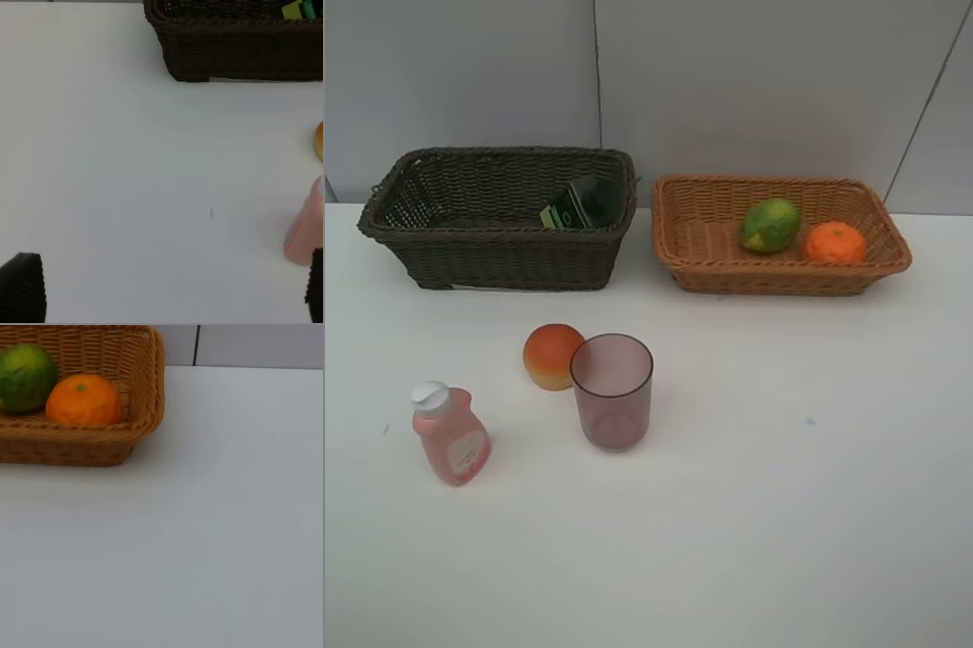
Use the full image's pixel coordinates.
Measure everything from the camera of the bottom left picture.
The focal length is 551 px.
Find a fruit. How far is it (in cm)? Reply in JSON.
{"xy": [19, 377], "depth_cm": 55.4}
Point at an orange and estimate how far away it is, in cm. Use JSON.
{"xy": [84, 399], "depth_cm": 52.3}
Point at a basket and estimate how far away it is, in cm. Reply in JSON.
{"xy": [8, 443], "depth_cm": 52.2}
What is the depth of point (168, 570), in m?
0.467
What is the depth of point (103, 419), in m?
0.523
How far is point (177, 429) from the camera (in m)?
0.603
